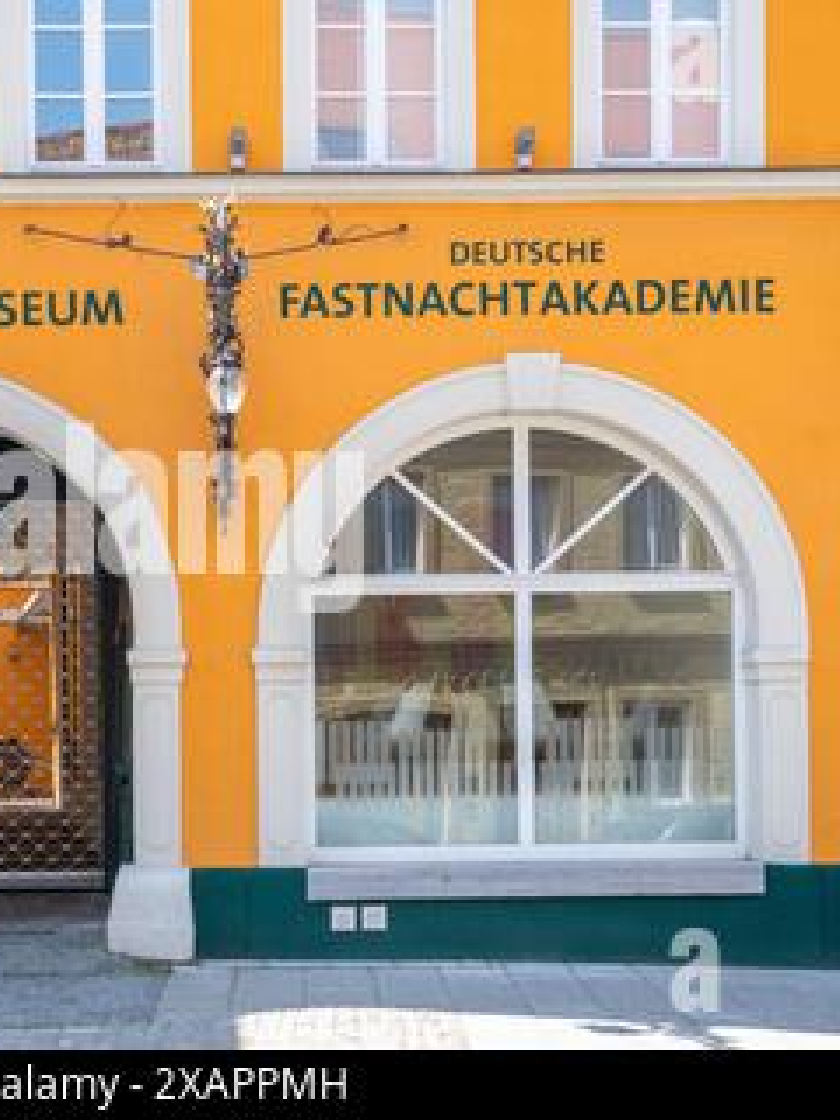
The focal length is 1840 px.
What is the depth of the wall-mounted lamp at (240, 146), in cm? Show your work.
Edges: (239, 126), (239, 172)
Physical size ~ 25.3 cm
Apparent size = 172 - 126 = 46 px
Depth = focal length * physical size / apparent size = 1840 * 25.3 / 46 = 1012.0 cm
